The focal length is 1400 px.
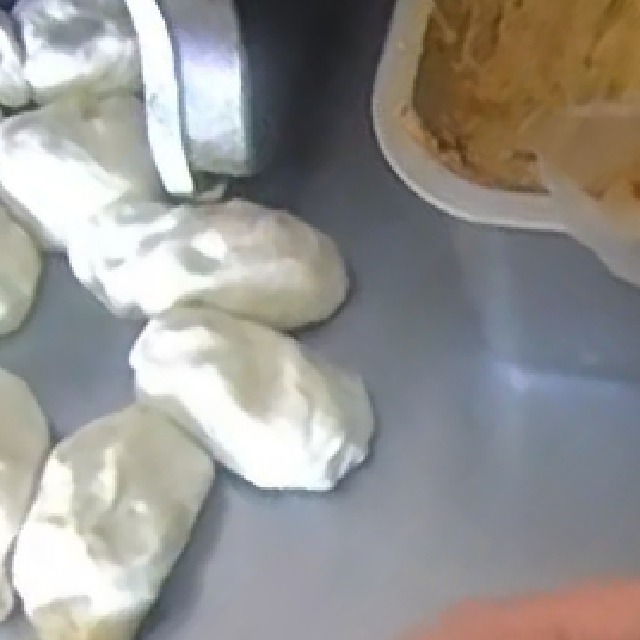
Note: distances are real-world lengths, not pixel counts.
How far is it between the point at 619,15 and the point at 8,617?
0.34 meters

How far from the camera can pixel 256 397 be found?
0.55 m

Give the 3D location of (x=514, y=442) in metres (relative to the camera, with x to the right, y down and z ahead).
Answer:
(0.085, 0.054, 0.613)

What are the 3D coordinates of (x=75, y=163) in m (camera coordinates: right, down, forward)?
(-0.104, -0.068, 0.615)

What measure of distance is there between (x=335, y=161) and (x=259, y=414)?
14.0 cm

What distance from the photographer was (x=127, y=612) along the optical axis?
0.53 meters

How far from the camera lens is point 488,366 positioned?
59.3 cm

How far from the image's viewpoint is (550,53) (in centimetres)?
56.9

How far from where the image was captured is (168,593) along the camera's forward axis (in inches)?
21.55

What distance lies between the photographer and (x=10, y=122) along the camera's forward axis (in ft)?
2.08

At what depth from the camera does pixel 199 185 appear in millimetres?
613

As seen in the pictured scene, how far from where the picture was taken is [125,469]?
53.5cm

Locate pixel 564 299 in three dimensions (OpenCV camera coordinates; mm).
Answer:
(92, -7, 523)

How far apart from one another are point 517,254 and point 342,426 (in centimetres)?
9.5

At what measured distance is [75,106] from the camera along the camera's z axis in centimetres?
64.0

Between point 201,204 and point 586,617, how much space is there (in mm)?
327
